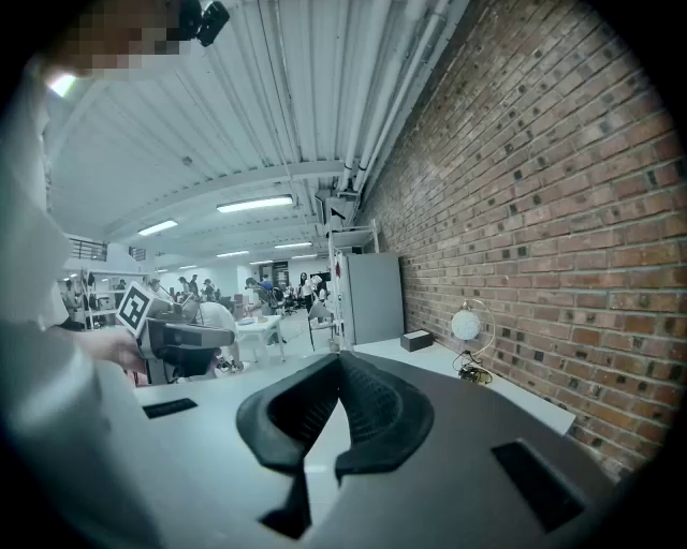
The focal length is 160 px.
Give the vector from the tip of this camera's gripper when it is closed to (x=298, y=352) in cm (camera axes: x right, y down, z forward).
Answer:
(-77.4, 142.3, 263.8)

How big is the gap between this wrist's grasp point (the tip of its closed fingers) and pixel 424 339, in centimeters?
116.8

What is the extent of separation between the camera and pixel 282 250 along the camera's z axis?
3.926 metres

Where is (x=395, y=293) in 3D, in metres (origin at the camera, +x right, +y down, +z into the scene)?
(0.506, 0.205, 1.482)

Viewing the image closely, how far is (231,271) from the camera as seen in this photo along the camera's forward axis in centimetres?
375.4

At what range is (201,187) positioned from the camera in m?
1.804

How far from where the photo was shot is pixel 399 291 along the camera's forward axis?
1.487 metres

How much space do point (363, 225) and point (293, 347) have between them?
270.6cm

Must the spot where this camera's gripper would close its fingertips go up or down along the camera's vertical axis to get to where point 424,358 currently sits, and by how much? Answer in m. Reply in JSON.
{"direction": "down", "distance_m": 0.488}

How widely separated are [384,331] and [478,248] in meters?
1.070

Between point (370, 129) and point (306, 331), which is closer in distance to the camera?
point (370, 129)

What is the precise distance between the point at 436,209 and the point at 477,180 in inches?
14.31

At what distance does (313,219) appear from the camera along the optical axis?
12.672 ft

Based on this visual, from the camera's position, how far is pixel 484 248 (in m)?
0.636

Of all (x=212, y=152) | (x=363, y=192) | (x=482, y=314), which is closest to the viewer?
(x=482, y=314)

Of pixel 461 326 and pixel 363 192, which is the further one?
pixel 363 192

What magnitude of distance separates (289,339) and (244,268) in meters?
2.107

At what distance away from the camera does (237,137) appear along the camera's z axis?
1.314 meters

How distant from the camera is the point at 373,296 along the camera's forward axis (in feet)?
4.778

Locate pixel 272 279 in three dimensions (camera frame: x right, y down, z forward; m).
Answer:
(-1.704, 0.191, 3.804)

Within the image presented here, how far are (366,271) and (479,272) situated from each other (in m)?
0.913

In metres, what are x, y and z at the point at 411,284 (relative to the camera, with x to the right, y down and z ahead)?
(0.640, 0.120, 1.419)

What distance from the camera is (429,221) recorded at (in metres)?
1.051

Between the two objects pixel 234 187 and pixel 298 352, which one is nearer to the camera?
pixel 234 187

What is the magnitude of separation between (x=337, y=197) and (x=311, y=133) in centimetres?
108.7

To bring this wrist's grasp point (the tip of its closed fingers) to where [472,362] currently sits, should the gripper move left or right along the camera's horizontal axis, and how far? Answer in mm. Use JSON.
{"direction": "right", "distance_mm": 723}

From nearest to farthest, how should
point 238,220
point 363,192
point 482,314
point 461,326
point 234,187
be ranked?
point 461,326
point 482,314
point 234,187
point 363,192
point 238,220
